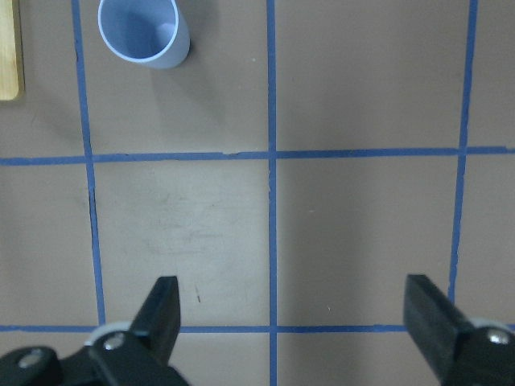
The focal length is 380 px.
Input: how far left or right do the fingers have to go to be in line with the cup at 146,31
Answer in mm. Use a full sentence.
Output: For the fingers to line up with the cup at 146,31, the hand should shift 160mm to the left.
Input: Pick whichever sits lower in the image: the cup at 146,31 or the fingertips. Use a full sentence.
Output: In the image, the fingertips appear lower than the cup at 146,31.
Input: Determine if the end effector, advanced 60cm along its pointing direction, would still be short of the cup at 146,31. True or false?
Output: false
